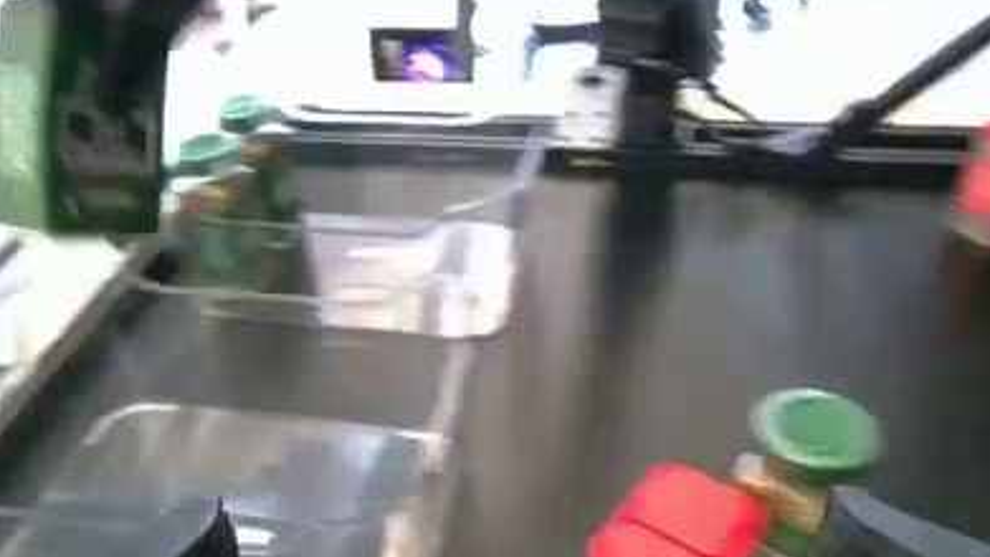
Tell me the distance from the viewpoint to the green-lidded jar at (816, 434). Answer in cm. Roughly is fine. 31 cm
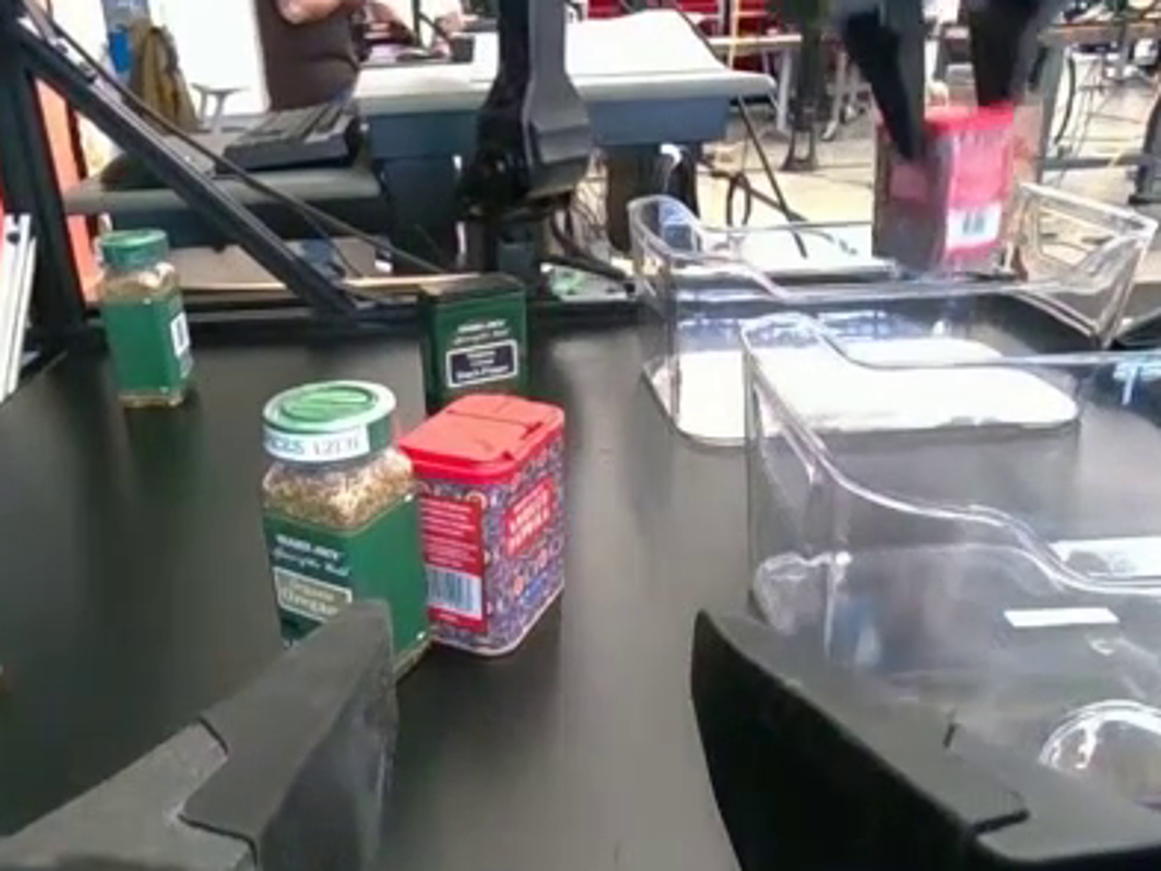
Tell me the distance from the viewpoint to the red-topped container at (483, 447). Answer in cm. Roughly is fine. 35 cm
